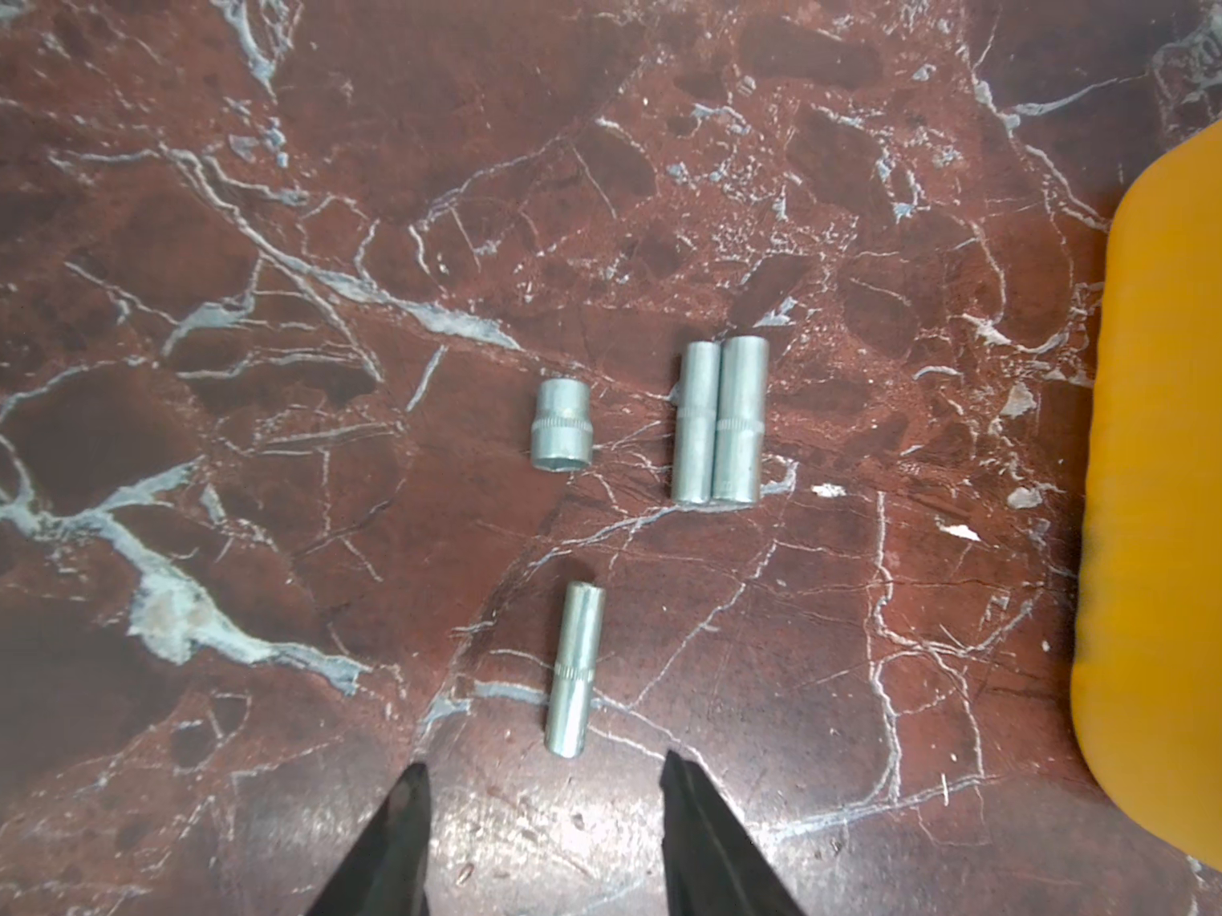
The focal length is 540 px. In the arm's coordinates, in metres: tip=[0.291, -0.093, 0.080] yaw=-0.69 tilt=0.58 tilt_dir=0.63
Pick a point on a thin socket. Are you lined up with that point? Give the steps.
Thin socket: at (572, 671)
Spot straight below the gripper: (513, 681)
Gap right in the image ≈ 0.016 m
Gap up in the image ≈ 0.004 m
Image right, in the arm's axes = (cos(yaw), sin(yaw)) = (cos(-0.69), sin(-0.69)) = (0.771, -0.637)
Image up, in the arm's axes = (-sin(yaw), cos(yaw)) = (0.637, 0.771)
Move = gap right × image right + gap up × image up = 0.016 × (0.771, -0.637) + 0.004 × (0.637, 0.771) = (0.015, -0.007) m
New position = tip + move = (0.291, -0.093) + (0.015, -0.007) = (0.306, -0.100) m
Distance to move = √(0.015² + (-0.007)²) = 0.017 m
Lined up (within 0.02 m)? 0.017 < 0.02, so yes
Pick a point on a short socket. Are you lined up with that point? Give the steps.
Short socket: at (560, 425)
Spot straight below the gripper: (513, 681)
Gap right in the image ≈ 0.011 m
Gap up in the image ≈ 0.070 m
Image right, in the arm's axes = (cos(yaw), sin(yaw)) = (cos(-0.69), sin(-0.69)) = (0.771, -0.637)
Image up, in the arm's axes = (-sin(yaw), cos(yaw)) = (0.637, 0.771)
Move = gap right × image right + gap up × image up = 0.011 × (0.771, -0.637) + 0.070 × (0.637, 0.771) = (0.053, 0.047) m
New position = tip + move = (0.291, -0.093) + (0.053, 0.047) = (0.344, -0.046) m
Distance to move = √(0.053² + 0.047²) = 0.071 m
Lined up (within 0.02 m)? 0.071 ≥ 0.02, so no
